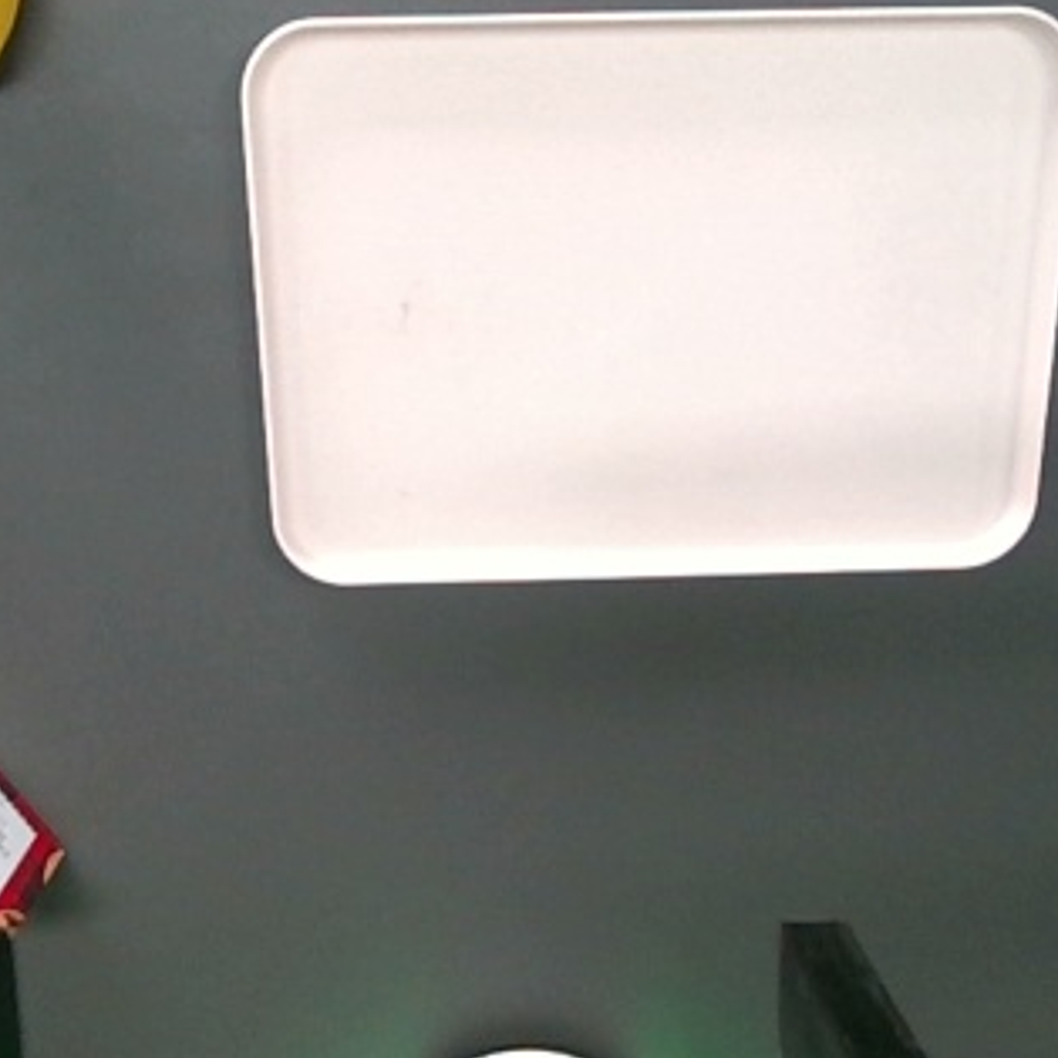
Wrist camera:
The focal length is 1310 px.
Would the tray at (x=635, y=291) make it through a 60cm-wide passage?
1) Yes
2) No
1
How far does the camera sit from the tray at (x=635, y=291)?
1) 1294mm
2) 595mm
2
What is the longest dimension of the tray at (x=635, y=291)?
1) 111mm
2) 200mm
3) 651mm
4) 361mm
4
